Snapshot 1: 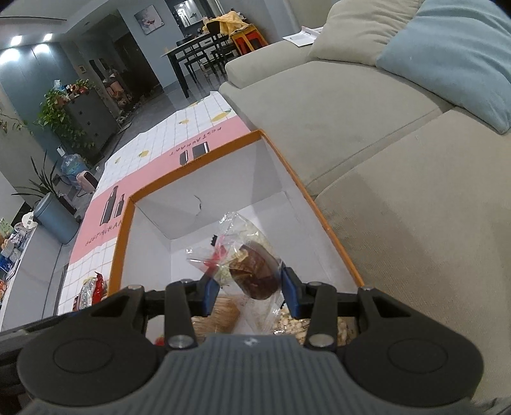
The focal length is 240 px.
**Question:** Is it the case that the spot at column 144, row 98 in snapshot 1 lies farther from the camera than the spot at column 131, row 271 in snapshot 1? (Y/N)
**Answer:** Y

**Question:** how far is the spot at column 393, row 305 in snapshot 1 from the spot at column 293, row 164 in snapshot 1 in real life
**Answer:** 367 mm

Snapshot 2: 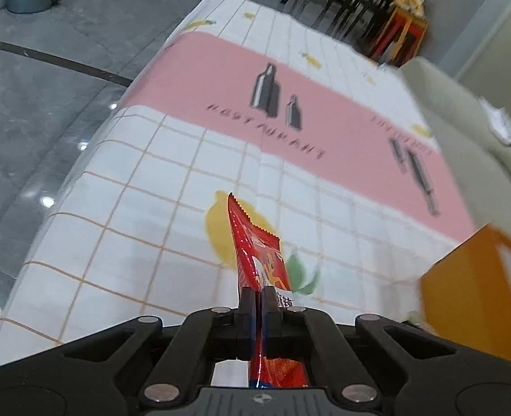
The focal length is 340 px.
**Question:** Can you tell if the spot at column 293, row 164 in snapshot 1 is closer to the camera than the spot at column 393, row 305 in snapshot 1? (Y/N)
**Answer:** N

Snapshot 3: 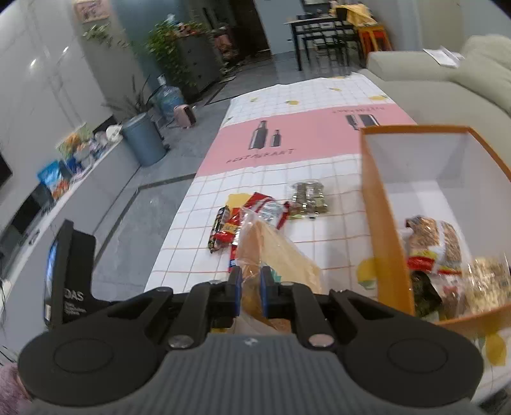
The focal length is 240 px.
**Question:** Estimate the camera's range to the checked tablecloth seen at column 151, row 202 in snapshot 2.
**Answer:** 273 mm

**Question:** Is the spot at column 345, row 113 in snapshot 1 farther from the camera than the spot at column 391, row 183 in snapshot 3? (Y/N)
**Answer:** Y

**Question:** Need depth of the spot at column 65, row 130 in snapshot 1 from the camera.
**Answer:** 2098 mm

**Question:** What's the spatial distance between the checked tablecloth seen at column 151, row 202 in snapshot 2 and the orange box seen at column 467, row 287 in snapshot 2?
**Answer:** 304 mm

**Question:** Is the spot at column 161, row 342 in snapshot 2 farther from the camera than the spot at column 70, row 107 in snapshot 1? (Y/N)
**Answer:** N

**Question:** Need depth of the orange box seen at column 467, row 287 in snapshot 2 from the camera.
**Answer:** 275 mm

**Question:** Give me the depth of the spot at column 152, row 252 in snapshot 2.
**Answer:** 244 mm

